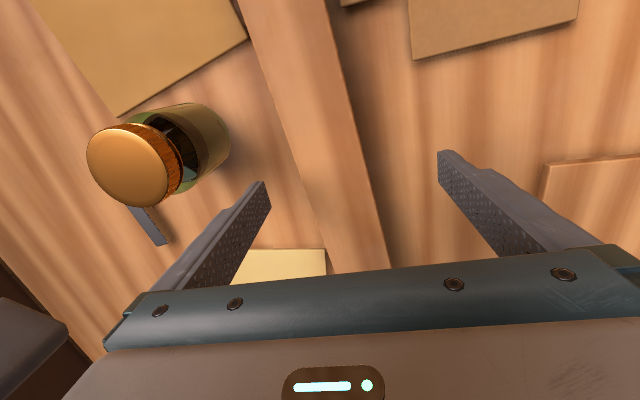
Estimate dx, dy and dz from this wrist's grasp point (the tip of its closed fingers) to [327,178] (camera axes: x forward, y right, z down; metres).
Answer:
(0.039, -0.015, -0.005)

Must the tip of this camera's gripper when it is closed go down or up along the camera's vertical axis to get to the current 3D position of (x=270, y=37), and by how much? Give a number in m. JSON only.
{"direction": "up", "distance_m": 0.106}

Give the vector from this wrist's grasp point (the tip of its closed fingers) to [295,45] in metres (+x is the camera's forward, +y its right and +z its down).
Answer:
(-0.005, -0.040, -0.101)

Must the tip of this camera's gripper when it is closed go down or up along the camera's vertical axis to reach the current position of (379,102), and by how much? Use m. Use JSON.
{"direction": "up", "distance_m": 0.074}

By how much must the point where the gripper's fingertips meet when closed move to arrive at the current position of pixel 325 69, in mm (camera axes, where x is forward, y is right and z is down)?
(1, -17, -85)

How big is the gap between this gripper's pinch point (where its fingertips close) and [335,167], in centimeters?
3.8

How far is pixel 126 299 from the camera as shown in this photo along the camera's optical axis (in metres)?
0.392

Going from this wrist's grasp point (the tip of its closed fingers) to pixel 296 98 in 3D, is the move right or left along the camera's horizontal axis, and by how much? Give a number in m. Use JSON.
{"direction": "left", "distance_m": 0.040}

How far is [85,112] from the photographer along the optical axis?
0.276 metres

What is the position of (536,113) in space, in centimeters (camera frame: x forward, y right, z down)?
(23.9, 19.1, -7.6)

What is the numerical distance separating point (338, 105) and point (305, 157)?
0.170 ft

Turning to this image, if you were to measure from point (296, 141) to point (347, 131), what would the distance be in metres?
0.044

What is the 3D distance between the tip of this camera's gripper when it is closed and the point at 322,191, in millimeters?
50

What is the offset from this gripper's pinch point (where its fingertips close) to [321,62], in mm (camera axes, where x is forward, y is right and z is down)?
(-1, -20, -90)

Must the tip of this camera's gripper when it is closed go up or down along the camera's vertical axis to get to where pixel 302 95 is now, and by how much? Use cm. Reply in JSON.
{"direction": "up", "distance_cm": 6.9}

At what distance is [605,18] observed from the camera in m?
0.207

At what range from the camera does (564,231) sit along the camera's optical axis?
0.091m

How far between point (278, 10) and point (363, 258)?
227mm

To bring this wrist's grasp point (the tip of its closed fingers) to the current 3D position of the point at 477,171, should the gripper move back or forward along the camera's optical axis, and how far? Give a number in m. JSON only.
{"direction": "back", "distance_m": 0.060}

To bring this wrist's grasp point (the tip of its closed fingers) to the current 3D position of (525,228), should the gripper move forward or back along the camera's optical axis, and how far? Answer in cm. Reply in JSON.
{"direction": "back", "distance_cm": 10.9}
